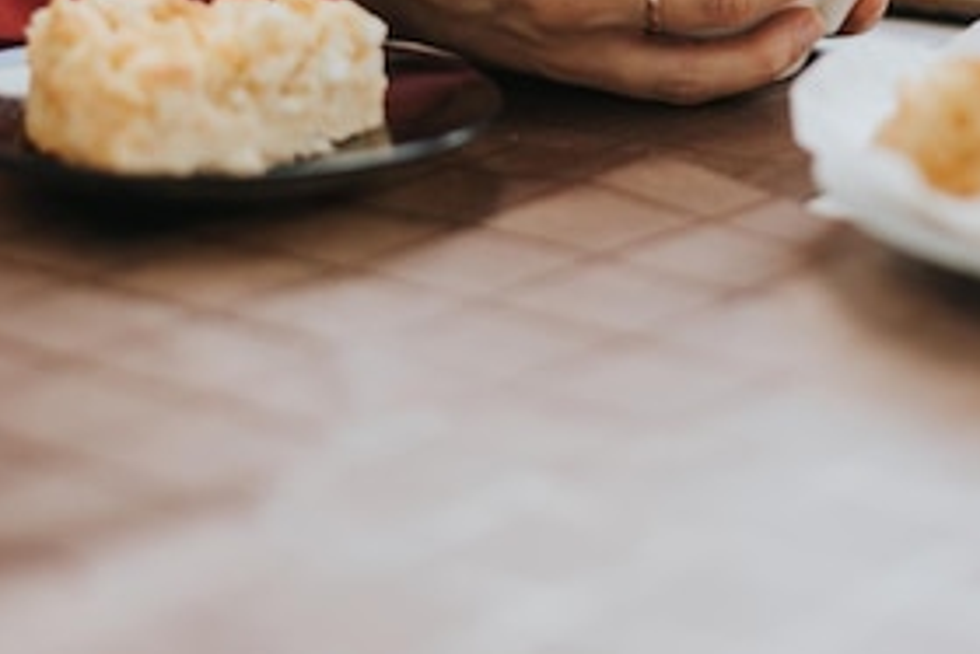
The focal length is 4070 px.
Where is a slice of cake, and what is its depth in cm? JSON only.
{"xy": [201, 78], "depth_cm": 102.1}
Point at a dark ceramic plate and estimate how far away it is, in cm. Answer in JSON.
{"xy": [358, 162], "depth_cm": 103.2}
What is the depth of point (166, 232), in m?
1.033
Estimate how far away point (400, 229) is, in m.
1.037
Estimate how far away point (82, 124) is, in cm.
102.5
